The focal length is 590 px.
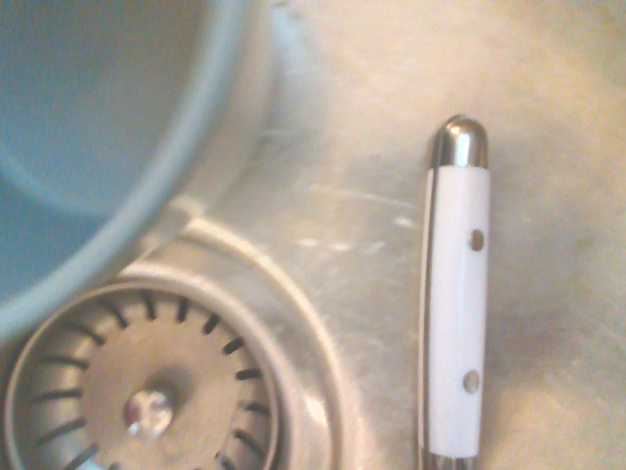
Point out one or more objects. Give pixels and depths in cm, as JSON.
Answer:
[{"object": "drain strainer", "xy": [138, 393], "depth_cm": 18.5}]

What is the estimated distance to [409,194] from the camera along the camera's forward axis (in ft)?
0.507

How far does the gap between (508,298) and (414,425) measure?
4.2 cm

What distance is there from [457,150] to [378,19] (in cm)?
3.9

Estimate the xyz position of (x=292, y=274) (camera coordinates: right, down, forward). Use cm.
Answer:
(-0.6, 1.2, 16.0)

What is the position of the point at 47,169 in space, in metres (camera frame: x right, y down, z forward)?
(-0.070, -0.016, 0.158)

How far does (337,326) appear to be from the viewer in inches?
6.29

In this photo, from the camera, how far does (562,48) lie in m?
0.147

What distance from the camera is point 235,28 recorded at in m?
0.074

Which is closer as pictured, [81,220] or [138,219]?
[138,219]

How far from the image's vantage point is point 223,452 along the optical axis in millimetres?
184

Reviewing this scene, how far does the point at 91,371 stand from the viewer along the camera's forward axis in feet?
0.611

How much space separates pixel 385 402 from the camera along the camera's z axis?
0.525 ft

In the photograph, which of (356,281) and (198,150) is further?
(356,281)

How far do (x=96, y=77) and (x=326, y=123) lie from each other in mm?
62

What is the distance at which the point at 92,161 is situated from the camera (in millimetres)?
158

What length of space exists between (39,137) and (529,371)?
14.3cm

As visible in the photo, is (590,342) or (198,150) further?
(590,342)
